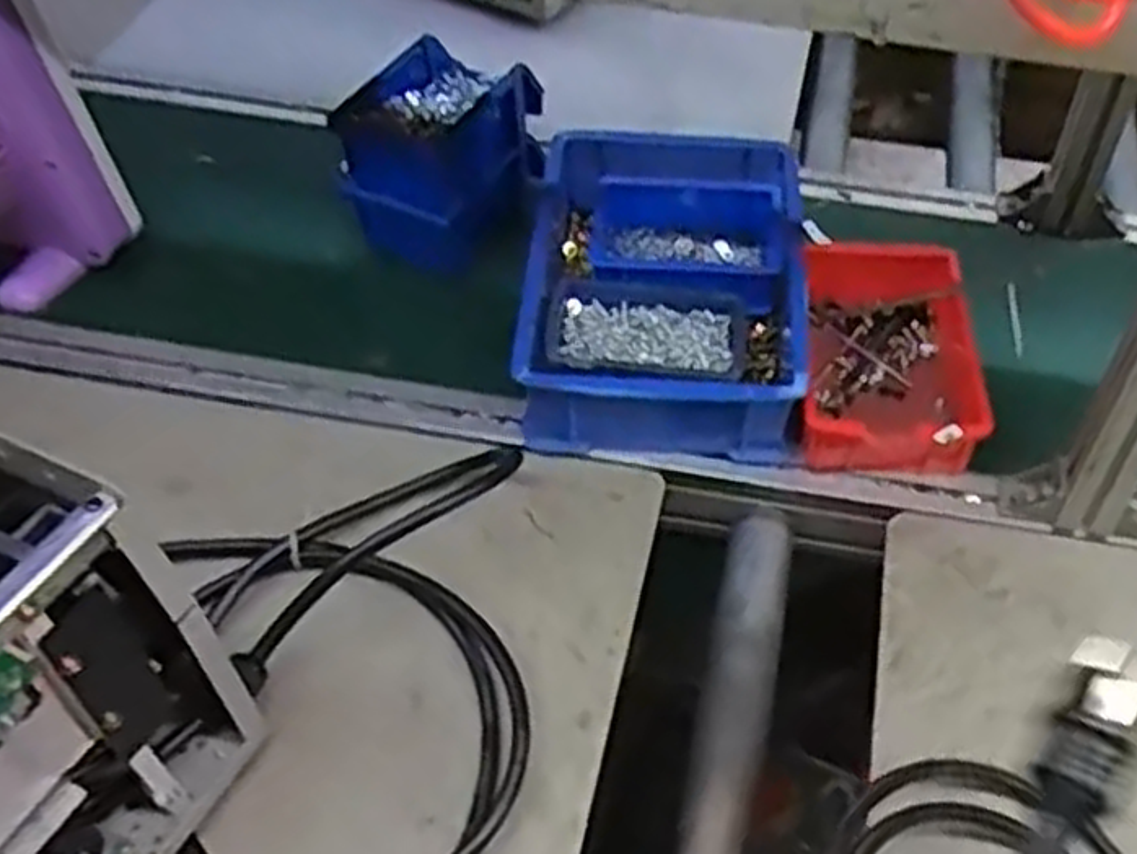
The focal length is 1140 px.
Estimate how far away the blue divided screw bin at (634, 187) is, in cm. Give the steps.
Opposite edges: (656, 134), (656, 452)
True size ≈ 25.6 cm
Size in pixels = 452 - 134 = 318 px
Depth = focal length × true size / size in pixels = 1140 × 25.6 / 318 = 91.8 cm
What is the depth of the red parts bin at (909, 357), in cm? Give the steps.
Opposite edges: (900, 243), (900, 471)
True size ≈ 17.9 cm
Size in pixels = 471 - 243 = 228 px
Depth = focal length × true size / size in pixels = 1140 × 17.9 / 228 = 89.5 cm
